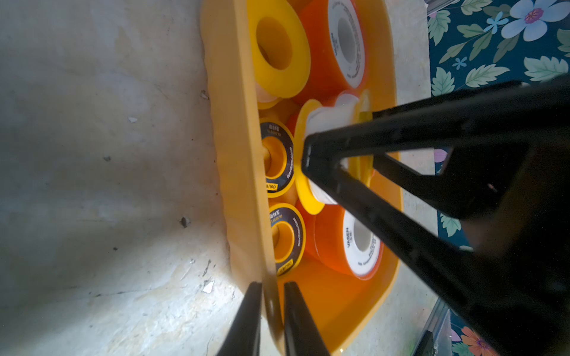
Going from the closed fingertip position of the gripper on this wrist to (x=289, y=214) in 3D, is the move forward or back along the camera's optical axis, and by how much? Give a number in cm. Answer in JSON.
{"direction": "forward", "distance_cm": 4.6}

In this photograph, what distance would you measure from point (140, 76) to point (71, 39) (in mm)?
29

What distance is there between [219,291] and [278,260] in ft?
0.15

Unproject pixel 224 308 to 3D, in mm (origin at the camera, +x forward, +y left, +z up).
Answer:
(143, 37, -87)

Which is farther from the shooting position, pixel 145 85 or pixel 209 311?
pixel 209 311

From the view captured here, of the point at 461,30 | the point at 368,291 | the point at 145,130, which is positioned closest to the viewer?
the point at 145,130

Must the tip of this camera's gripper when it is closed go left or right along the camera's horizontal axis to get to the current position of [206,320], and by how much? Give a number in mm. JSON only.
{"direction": "left", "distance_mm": 47}

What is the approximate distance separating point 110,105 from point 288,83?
0.316 feet

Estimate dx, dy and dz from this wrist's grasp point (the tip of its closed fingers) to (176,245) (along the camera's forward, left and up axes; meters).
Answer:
(0.028, 0.062, 0.012)

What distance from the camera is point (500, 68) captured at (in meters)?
0.48

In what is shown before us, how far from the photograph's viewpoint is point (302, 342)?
0.198 ft

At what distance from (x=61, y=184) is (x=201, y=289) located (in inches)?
3.63

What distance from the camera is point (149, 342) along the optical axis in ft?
0.37

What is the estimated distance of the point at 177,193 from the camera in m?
0.12

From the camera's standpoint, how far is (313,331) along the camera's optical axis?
0.07m

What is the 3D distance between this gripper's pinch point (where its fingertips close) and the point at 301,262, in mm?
76

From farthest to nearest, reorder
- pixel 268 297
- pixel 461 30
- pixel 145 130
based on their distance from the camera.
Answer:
pixel 461 30 → pixel 145 130 → pixel 268 297

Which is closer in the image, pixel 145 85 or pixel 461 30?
pixel 145 85

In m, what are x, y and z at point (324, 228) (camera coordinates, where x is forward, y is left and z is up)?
(0.149, -0.035, -0.035)

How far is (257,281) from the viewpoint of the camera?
0.10 m

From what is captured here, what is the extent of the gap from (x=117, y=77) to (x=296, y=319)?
0.453 ft

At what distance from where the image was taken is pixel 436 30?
55.0 centimetres

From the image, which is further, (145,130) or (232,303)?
(232,303)

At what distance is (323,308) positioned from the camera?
0.14m

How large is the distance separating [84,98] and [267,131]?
0.09 metres

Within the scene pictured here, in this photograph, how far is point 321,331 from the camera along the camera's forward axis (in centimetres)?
6.4

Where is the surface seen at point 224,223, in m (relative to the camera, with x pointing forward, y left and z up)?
(0.143, 0.037, -0.030)
